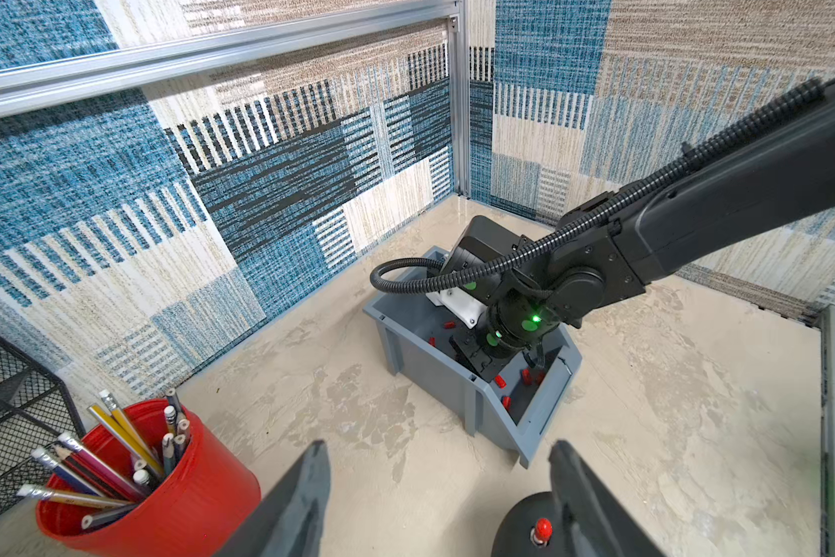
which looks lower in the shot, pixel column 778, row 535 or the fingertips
In the shot, pixel column 778, row 535 appears lower than the fingertips.
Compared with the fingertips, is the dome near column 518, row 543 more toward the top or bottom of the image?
The dome near column 518, row 543 is nearer the bottom of the image than the fingertips.
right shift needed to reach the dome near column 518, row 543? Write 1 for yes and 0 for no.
1
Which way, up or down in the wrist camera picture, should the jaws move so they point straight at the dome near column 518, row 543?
In the picture, down.
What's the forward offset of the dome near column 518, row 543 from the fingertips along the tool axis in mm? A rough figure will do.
That'd be 82 mm.
